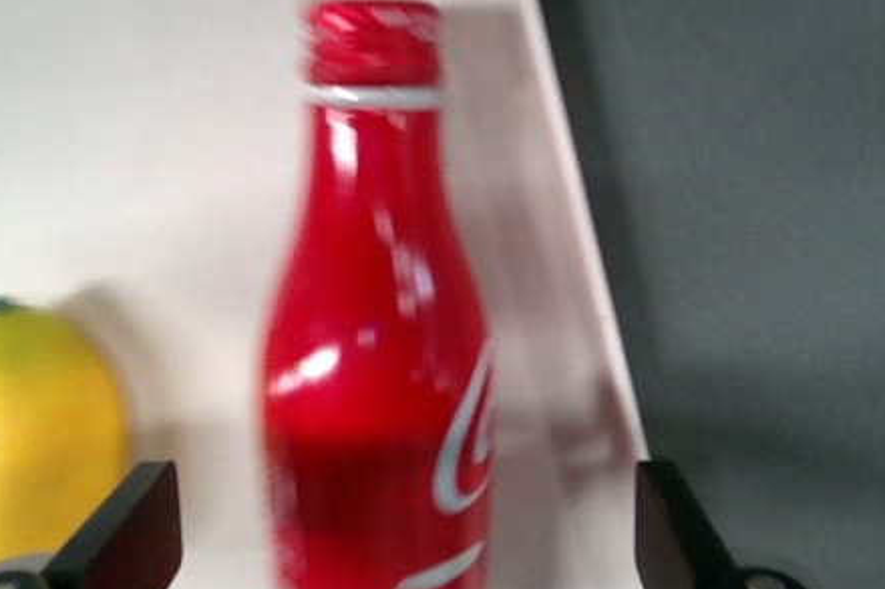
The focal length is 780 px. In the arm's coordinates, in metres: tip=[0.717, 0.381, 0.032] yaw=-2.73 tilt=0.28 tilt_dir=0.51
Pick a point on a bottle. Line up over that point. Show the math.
Bottle: at (379, 364)
Going straight down, the gripper lands at: (399, 476)
Offset right in the picture ≈ -0.001 m
Offset up in the picture ≈ 0.025 m
Picture right, in the arm's axes = (cos(yaw), sin(yaw)) = (cos(-2.73), sin(-2.73)) = (-0.916, -0.400)
Picture up, in the arm's axes = (-sin(yaw), cos(yaw)) = (0.400, -0.916)
Move = offset right × picture right + offset up × picture up = -0.001 × (-0.916, -0.400) + 0.025 × (0.400, -0.916) = (0.011, -0.023) m
Target = tip + move = (0.717, 0.381) + (0.011, -0.023) = (0.728, 0.358) m
Distance to move = √(0.011² + (-0.023)²) = 0.025 m
Lined up to begin with (within 0.02 m)? 0.025 ≥ 0.02, so no
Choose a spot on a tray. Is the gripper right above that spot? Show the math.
Tray: at (47, 103)
Going straight down, the gripper lands at: (399, 476)
Offset right in the picture ≈ -0.114 m
Offset up in the picture ≈ 0.075 m
Picture right, in the arm's axes = (cos(yaw), sin(yaw)) = (cos(-2.73), sin(-2.73)) = (-0.916, -0.400)
Picture up, in the arm's axes = (-sin(yaw), cos(yaw)) = (0.400, -0.916)
Move = offset right × picture right + offset up × picture up = -0.114 × (-0.916, -0.400) + 0.075 × (0.400, -0.916) = (0.134, -0.023) m
Target = tip + move = (0.717, 0.381) + (0.134, -0.023) = (0.851, 0.358) m
Distance to move = √(0.134² + (-0.023)²) = 0.136 m
Lined up (within 0.02 m)? 0.136 ≥ 0.02, so no
